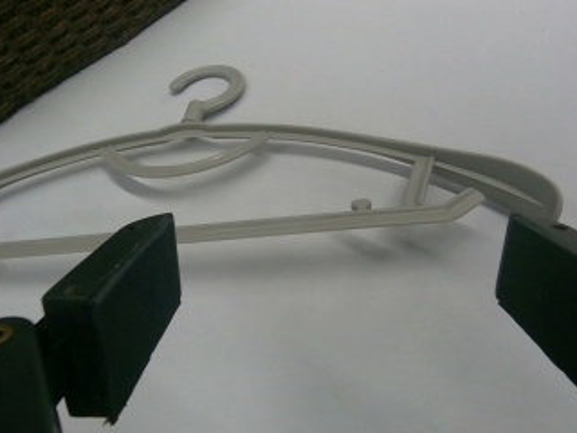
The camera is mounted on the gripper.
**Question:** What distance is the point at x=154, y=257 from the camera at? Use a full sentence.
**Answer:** The z-distance from the camera to the point at x=154, y=257 is 8.6 centimeters.

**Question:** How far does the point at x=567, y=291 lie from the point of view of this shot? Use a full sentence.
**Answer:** The camera sees the point at x=567, y=291 at a depth of 7.4 centimeters.

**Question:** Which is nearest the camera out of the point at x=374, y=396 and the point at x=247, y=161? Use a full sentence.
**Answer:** Of the point at x=374, y=396 and the point at x=247, y=161, nearest the camera position is the point at x=374, y=396.

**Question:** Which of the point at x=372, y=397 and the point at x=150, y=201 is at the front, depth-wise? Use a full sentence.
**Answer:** Of the point at x=372, y=397 and the point at x=150, y=201, the one in front from the camera's view is the point at x=372, y=397.

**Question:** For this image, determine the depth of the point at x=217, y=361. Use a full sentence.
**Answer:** The point at x=217, y=361 sits 19.2 centimeters from the camera.

